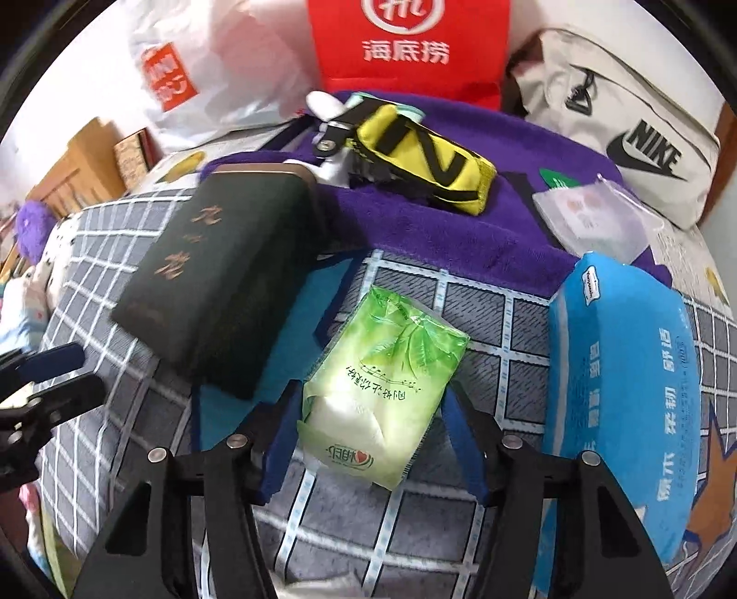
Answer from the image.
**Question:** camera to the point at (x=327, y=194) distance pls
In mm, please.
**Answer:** Approximately 152 millimetres.

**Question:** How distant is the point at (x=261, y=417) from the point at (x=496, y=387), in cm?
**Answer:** Approximately 11.5 centimetres.

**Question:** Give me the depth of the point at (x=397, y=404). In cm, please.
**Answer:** Approximately 10.9 centimetres.

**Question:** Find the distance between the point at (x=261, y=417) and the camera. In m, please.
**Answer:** Approximately 0.088 metres.

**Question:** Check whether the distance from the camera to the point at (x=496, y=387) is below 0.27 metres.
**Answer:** Yes.

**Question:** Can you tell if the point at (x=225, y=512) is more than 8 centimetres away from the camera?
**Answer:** No.

